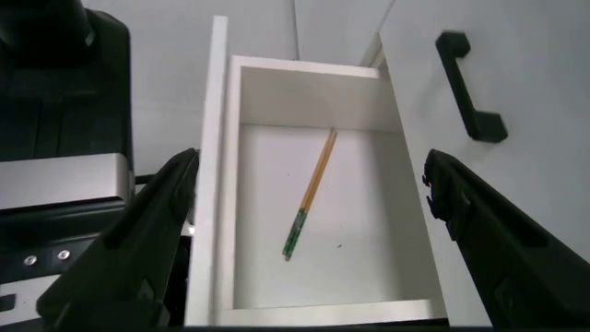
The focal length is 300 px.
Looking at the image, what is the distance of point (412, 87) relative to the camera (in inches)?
13.06

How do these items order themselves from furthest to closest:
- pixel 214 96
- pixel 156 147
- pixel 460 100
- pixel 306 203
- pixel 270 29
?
pixel 270 29 → pixel 156 147 → pixel 306 203 → pixel 214 96 → pixel 460 100

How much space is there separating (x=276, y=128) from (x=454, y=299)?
0.363 metres

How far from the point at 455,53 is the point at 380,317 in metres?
0.249

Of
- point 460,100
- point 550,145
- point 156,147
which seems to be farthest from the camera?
point 156,147

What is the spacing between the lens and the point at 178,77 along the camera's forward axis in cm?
101.6

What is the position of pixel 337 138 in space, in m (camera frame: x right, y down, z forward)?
(0.079, -0.047, 0.527)

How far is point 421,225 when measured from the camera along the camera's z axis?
47.7 centimetres

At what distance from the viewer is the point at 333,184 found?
489mm

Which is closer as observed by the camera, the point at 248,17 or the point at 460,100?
the point at 460,100

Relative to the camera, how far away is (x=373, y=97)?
1.534 feet

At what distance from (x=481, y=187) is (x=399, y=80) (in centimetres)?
29.4

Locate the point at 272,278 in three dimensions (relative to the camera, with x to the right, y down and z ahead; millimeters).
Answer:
(-28, 157, 419)

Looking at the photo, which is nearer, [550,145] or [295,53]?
[550,145]

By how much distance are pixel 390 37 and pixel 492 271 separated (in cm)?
37.1

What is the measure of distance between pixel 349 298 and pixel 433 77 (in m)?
0.304

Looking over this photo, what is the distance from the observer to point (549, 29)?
0.185 metres

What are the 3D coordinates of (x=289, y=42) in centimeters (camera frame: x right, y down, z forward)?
(-1.3, -45.0, 109.8)

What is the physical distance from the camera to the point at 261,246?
1.431 ft

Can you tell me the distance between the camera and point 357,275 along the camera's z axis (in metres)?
0.433

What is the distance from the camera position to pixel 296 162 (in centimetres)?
49.8

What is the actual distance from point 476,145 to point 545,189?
2.55 inches
